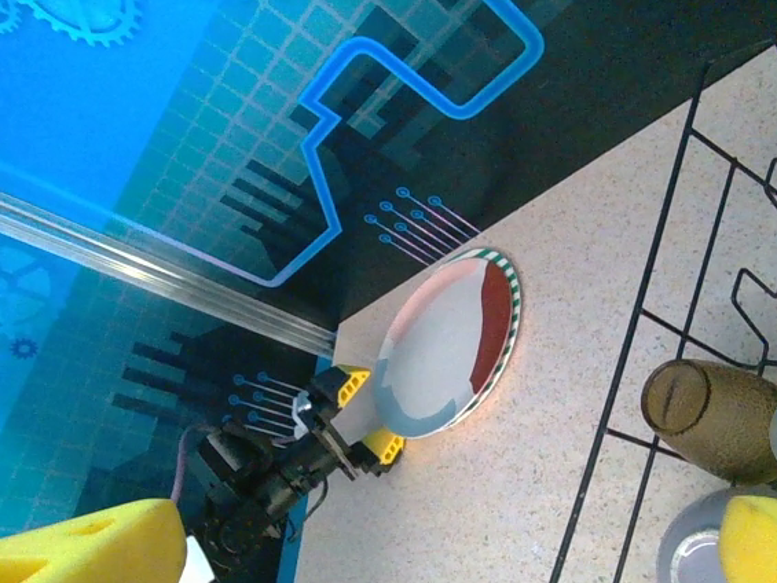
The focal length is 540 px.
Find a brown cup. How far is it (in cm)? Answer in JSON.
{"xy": [710, 410], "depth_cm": 31.0}
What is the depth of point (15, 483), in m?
0.673
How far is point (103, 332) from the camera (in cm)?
79.7
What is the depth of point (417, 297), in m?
0.784
